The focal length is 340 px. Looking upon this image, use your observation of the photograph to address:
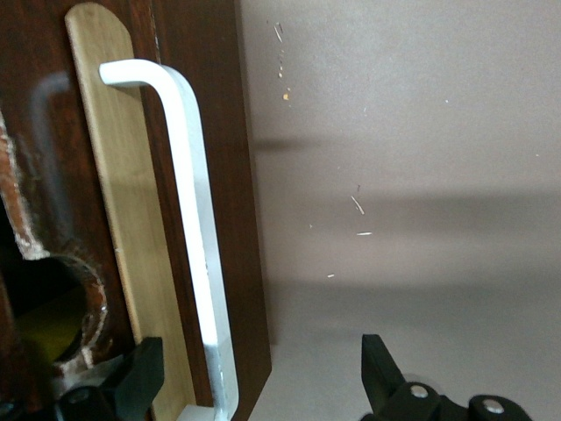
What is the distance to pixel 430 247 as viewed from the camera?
0.259 m

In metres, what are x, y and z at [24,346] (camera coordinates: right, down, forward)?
(-0.083, 0.042, 0.108)

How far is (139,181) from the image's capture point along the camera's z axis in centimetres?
13.5

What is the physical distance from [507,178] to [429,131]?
63 mm

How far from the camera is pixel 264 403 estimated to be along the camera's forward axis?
0.347 metres

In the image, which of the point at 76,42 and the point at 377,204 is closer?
the point at 76,42

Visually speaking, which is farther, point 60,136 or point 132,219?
point 132,219

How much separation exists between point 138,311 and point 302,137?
0.588 feet

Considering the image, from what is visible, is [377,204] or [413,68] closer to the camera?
[413,68]

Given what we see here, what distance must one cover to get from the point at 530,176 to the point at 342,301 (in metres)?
0.167

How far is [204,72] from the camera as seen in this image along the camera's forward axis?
200 mm

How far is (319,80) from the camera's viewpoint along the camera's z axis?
0.823 ft

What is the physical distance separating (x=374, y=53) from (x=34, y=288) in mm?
243

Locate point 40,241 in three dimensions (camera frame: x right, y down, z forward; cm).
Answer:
(-7.4, 0.8, 10.3)

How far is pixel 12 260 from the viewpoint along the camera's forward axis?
14.1cm

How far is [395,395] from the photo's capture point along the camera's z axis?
10.4cm

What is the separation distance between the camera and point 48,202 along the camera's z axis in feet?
0.344

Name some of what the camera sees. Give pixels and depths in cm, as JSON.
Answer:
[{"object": "handle", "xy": [198, 227], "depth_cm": 12.9}]
